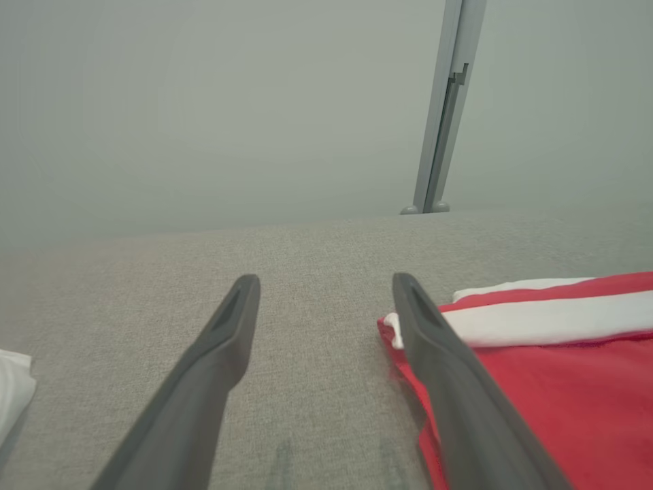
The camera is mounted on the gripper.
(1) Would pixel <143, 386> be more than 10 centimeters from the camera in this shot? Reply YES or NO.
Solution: YES
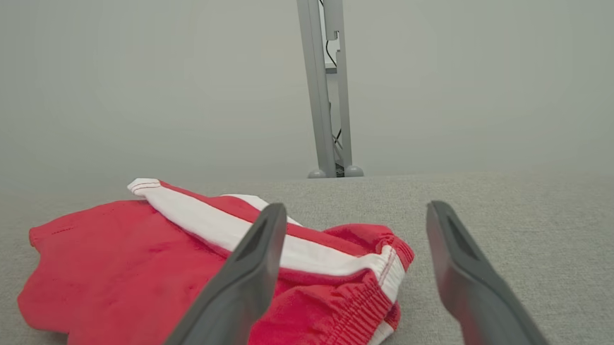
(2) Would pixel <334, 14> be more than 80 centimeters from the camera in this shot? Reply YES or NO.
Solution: NO
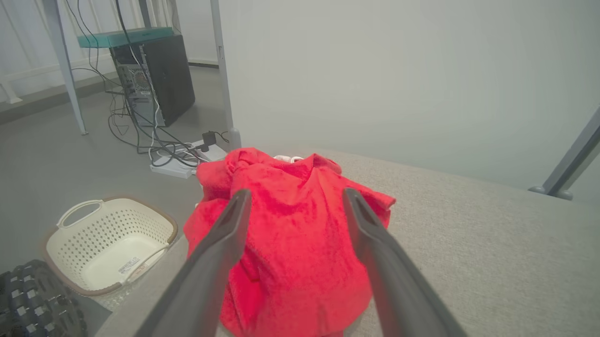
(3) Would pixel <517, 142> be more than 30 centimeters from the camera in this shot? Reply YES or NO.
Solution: YES
